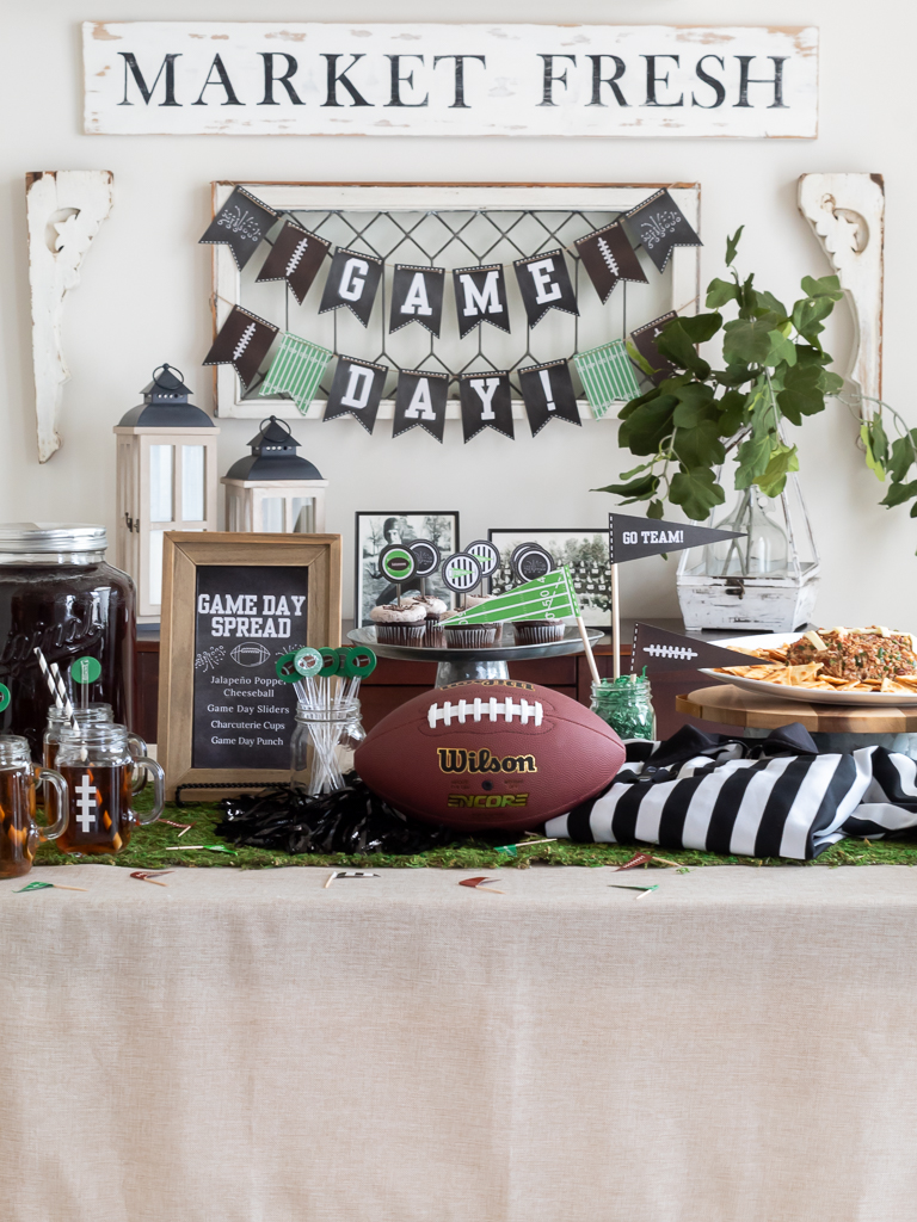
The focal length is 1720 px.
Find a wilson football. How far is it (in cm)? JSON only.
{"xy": [488, 755], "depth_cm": 153.8}
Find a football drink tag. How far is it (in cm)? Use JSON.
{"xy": [657, 537], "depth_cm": 181.8}
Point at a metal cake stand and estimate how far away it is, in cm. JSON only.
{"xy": [479, 655], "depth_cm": 201.4}
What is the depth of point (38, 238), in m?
2.867
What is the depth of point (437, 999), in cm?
147.5
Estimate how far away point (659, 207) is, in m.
2.895
